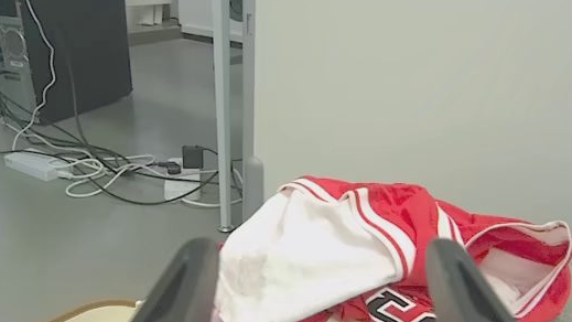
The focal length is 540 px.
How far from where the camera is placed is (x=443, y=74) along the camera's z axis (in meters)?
0.820

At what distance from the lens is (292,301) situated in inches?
13.19

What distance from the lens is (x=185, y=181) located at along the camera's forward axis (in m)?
1.577

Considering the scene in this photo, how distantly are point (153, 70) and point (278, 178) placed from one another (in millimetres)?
1939

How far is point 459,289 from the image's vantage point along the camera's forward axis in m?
0.086

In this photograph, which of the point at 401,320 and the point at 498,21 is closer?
the point at 401,320

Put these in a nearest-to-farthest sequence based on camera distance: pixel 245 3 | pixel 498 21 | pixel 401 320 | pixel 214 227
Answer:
pixel 401 320 < pixel 498 21 < pixel 245 3 < pixel 214 227

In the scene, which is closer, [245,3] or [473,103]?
[473,103]

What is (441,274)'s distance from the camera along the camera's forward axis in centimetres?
9.2

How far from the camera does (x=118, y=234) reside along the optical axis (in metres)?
1.321

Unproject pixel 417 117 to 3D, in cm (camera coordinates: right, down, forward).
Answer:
(21.1, -6.9, 86.4)

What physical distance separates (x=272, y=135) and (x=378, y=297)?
0.736 meters

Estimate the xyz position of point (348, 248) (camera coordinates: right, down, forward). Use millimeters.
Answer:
(40, 57, 343)

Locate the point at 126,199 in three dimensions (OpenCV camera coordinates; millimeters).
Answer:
(-422, 106, 1471)

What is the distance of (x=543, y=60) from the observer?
2.399 ft

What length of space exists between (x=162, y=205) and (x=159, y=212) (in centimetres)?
3.6

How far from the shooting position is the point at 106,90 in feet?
7.117

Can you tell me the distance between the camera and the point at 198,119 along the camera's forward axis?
2079 mm

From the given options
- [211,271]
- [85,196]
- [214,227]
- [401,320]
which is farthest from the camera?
[85,196]

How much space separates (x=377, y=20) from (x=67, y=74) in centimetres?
144.9

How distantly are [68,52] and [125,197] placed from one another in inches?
28.92

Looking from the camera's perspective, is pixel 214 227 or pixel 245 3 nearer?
pixel 245 3

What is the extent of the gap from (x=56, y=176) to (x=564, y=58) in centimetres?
139.0
